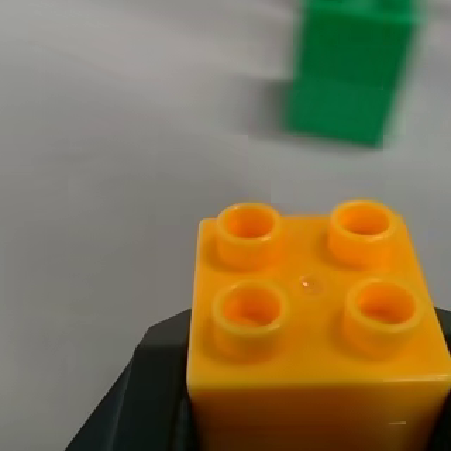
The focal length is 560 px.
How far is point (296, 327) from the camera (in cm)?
7.1
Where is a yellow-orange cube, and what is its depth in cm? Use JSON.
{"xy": [317, 358], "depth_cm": 6.7}
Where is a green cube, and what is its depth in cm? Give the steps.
Position in the image: (354, 54)
Endpoints: (298, 31), (409, 57)
Apparent span = sqrt((409 - 298)^2 + (57 - 31)^2) = 114 px
Actual span: about 2.8 cm
Distance from the camera = focal length * actual span / apparent span = 560 * 2.8 / 114 = 13.8 cm
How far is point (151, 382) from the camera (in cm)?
6.9
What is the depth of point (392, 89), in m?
0.143
